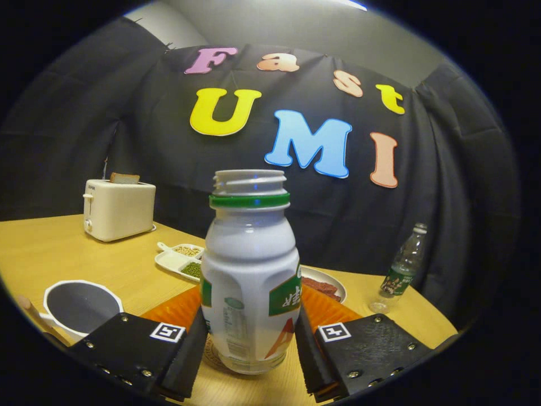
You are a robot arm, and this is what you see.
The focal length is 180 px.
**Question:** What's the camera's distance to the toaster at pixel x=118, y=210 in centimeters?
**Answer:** 34.3cm

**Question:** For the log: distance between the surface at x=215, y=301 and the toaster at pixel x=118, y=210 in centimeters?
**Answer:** 44.2cm

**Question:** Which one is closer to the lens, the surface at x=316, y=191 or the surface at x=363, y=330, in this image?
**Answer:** the surface at x=363, y=330

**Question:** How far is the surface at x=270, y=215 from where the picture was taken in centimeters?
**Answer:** 8.1cm

